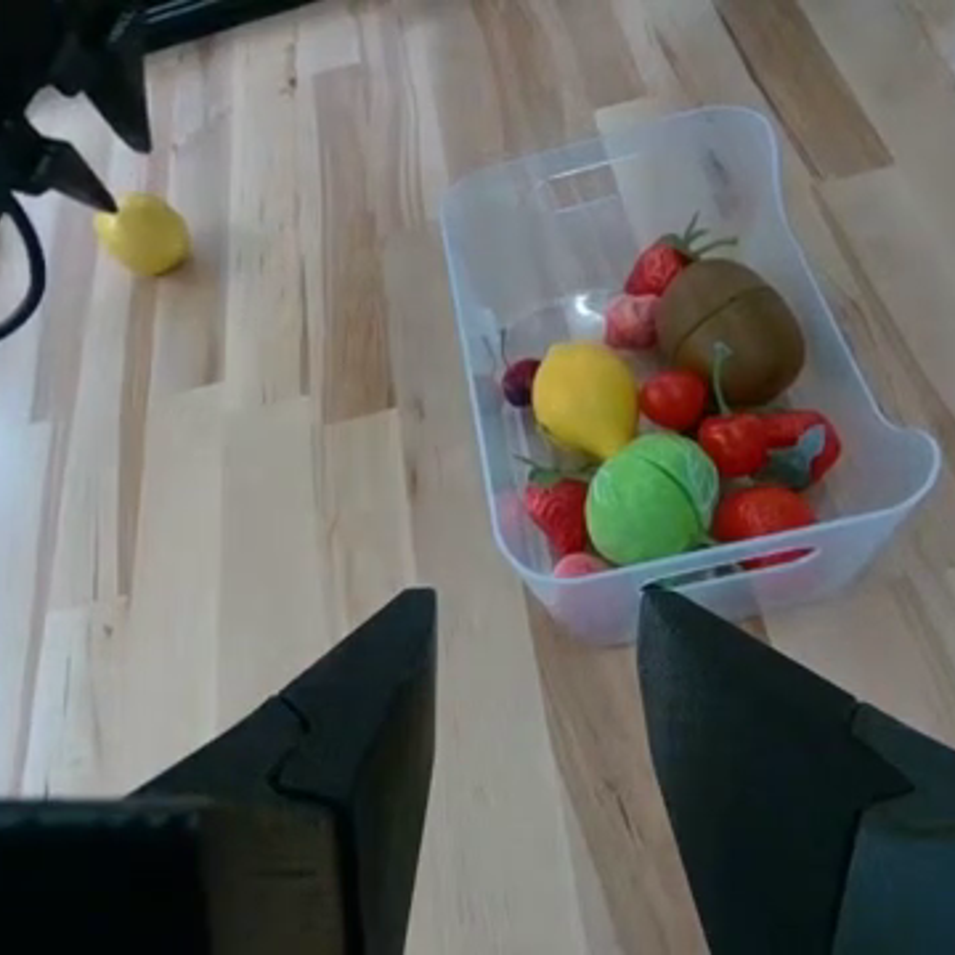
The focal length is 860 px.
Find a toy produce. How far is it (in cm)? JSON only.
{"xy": [656, 481], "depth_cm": 30.3}
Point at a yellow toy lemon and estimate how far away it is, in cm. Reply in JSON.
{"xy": [141, 229], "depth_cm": 46.9}
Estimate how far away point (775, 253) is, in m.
0.381
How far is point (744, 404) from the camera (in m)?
0.339
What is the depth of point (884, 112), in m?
0.433
